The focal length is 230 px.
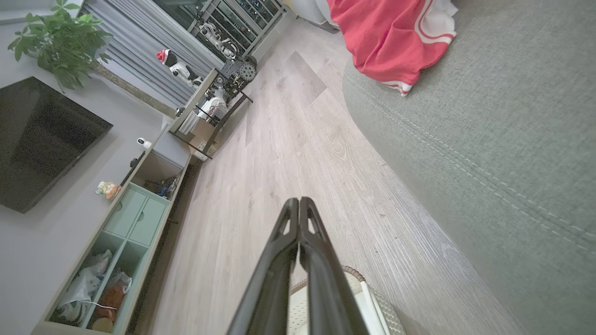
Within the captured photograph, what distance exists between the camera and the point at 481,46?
21.3cm

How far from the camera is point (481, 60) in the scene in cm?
20.8

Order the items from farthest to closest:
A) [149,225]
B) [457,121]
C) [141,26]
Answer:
[141,26] > [149,225] > [457,121]

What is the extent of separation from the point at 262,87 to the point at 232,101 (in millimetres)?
1108

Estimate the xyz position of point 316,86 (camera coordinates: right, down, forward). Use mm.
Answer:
(117, -492, 1411)

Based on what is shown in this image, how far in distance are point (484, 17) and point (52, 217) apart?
237.0 centimetres

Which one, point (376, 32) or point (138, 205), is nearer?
point (376, 32)

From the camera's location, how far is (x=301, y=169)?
104.0 centimetres

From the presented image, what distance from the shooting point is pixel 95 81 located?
8.807ft

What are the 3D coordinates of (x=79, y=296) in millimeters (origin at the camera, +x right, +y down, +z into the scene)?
(-1170, 690, 1203)

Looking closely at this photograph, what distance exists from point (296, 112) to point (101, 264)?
4.826ft

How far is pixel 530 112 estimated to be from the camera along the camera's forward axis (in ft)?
0.534

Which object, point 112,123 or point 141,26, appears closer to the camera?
point 112,123

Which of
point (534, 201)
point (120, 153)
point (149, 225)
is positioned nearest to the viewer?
point (534, 201)

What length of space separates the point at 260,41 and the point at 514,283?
4.008m

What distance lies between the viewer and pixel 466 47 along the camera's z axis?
0.227m

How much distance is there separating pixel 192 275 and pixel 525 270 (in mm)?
1446

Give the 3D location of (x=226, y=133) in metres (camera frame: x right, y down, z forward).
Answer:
(-0.757, -0.367, 2.480)

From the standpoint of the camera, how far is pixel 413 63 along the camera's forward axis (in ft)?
0.864

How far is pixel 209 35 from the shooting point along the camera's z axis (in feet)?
9.629

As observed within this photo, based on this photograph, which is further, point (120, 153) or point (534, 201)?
point (120, 153)

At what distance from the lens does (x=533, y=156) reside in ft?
0.505

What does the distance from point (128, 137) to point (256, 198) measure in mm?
2096
